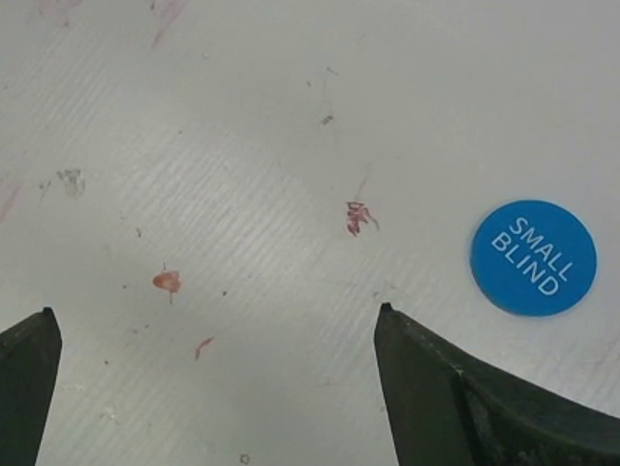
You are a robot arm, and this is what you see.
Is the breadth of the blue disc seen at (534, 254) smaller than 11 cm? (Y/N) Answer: Y
